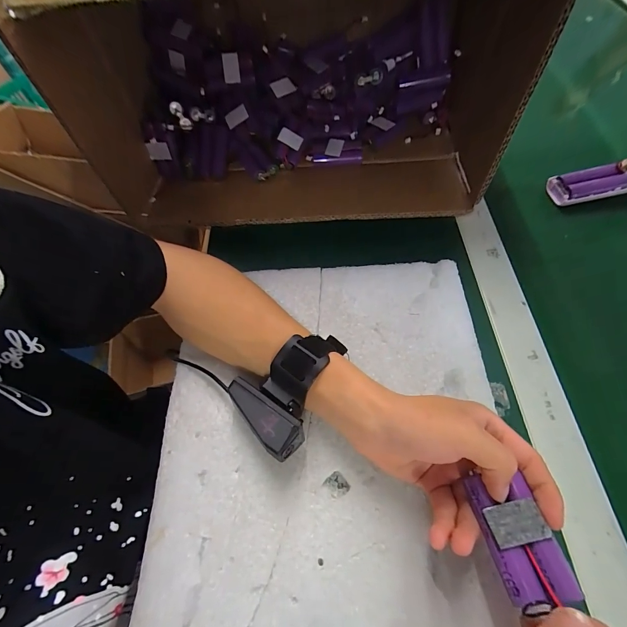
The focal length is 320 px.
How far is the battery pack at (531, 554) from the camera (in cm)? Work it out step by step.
Opposite edges: (471, 472), (543, 617)
Physical size ≈ 9.6 cm
Apparent size = √((543 - 471)² + (617 - 472)²) = 162 px
Depth = focal length · physical size / apparent size = 320 · 9.6 / 162 = 19.0 cm
